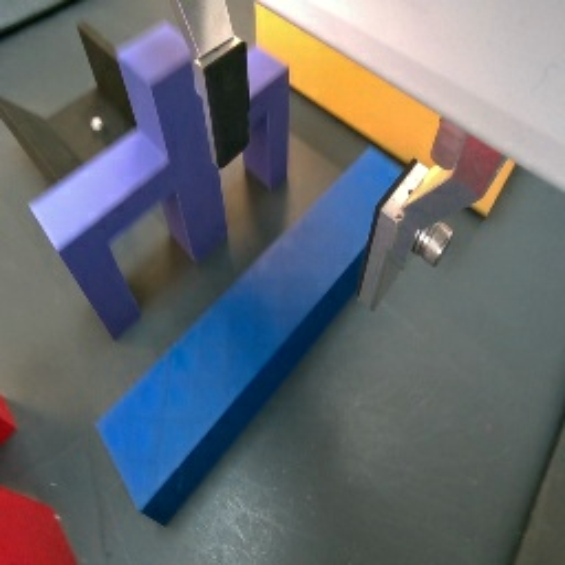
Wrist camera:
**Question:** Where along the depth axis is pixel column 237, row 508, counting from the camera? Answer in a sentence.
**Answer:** From where the picture was taken, pixel column 237, row 508 is about 0.170 meters away.

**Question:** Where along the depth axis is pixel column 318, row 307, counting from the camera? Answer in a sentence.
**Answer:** From where the picture was taken, pixel column 318, row 307 is about 0.184 meters away.

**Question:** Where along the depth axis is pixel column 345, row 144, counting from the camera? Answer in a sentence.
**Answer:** From where the picture was taken, pixel column 345, row 144 is about 0.288 meters away.

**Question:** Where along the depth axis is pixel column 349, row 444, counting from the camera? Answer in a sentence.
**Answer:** From where the picture was taken, pixel column 349, row 444 is about 0.183 meters away.

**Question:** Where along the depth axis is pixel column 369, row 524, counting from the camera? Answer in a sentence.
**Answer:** From where the picture was taken, pixel column 369, row 524 is about 0.167 meters away.

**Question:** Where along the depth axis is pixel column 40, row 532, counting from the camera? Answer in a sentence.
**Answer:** From where the picture was taken, pixel column 40, row 532 is about 0.148 meters away.

